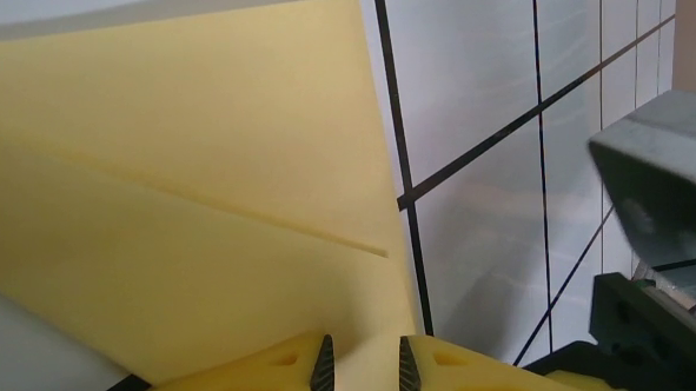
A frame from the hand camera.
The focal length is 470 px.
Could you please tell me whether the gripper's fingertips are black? Yes, the gripper's fingertips are black.
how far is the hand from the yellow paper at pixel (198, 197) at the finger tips 4.6 cm
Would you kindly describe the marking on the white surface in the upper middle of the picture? Dark crossing lines
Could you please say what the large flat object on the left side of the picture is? It looks like a yellow sheet of paper with a crease or fold.
